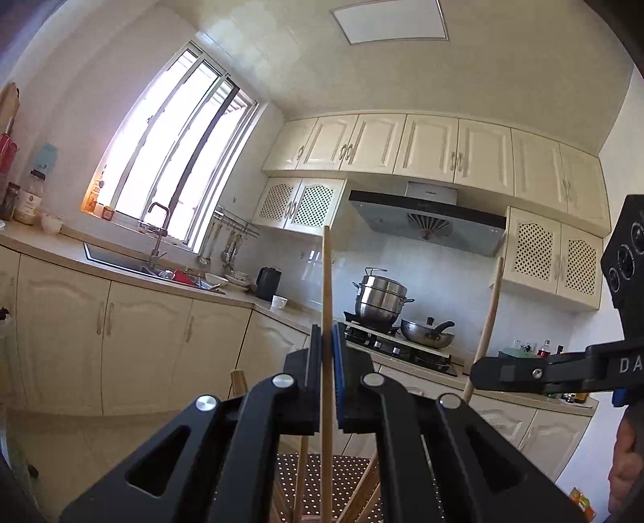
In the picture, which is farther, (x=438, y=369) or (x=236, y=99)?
(x=236, y=99)

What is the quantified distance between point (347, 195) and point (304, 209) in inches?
13.34

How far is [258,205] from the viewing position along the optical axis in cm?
202.0

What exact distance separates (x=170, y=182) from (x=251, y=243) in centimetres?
87.7

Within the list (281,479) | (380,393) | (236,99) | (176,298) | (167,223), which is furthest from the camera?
(236,99)

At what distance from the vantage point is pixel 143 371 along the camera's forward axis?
0.842 meters

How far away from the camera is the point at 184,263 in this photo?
1.524m

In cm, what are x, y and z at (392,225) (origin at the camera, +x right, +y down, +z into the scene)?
(45.4, -29.4, 158.7)

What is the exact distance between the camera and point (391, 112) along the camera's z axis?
1.495 meters

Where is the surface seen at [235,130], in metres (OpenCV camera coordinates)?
(-0.735, -1.165, 1.738)

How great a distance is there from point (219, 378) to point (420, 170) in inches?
67.60

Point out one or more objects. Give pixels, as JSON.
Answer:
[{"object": "upright wooden chopstick", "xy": [327, 282]}]

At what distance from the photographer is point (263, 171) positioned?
196.3cm

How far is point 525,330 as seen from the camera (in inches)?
46.62

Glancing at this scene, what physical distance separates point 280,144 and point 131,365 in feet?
6.438

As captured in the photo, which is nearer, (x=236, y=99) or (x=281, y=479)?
(x=281, y=479)

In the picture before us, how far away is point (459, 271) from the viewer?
1.485 meters

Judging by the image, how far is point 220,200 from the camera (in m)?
1.691
